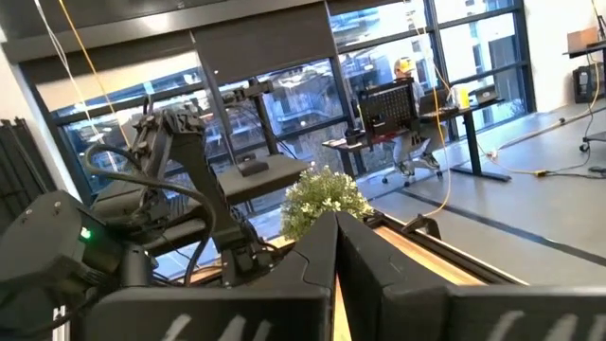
Input: Find the distance between pixel (213, 48) and the camera.
Options: 6.2 ft | 11.0 ft
Output: 11.0 ft
Input: More than 1 ft between the camera and pixel (314, 199)?
Options: Yes | No
Output: Yes
Input: How far off is pixel (413, 30) from pixel (350, 142)?
Options: 7.8 ft | 4.1 ft | 14.6 ft
Output: 7.8 ft
